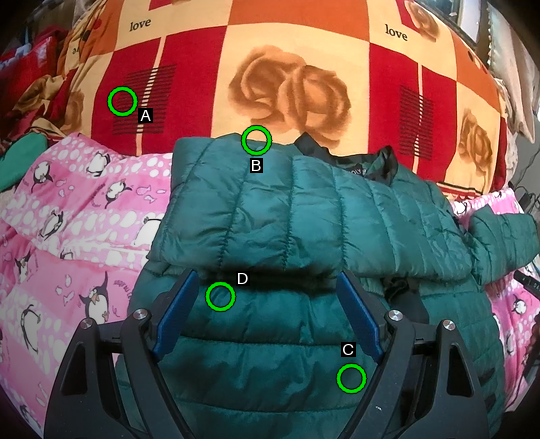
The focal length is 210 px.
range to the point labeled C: 0.103 meters
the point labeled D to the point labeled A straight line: 0.394 meters
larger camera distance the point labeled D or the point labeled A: the point labeled A
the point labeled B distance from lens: 0.291 meters
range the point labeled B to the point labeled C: 0.304 meters
